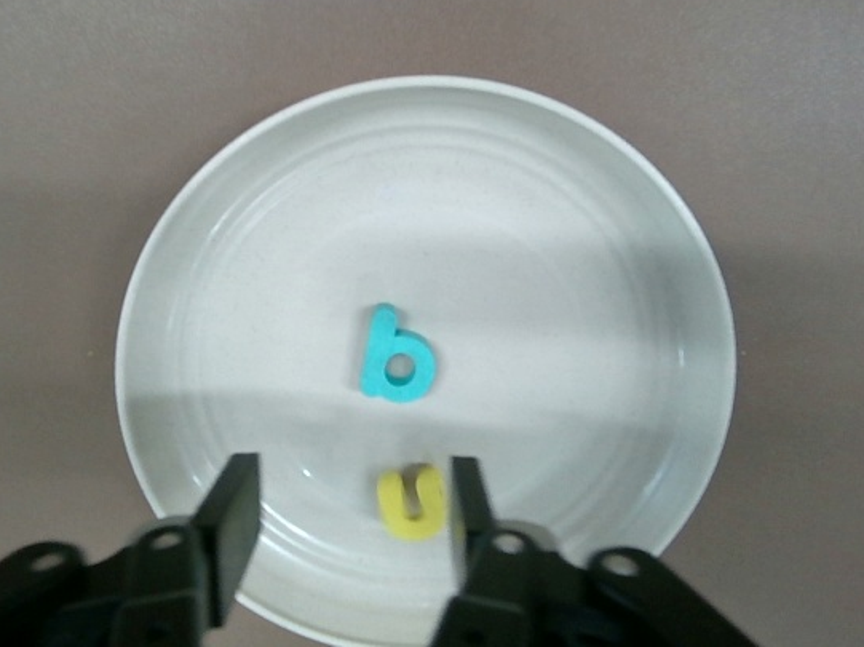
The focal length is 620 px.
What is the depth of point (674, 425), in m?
0.211
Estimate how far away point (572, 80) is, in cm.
20.2
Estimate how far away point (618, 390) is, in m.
0.219
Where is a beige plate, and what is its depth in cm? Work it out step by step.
Position in the image: (523, 234)
Endpoints: (131, 462), (706, 241)
Apparent size = √((706 - 131)² + (462 - 241)²) = 616 px
Actual size ≈ 19.5 cm
Distance = focal length × actual size / apparent size = 620 × 19.5 / 616 = 19.6 cm
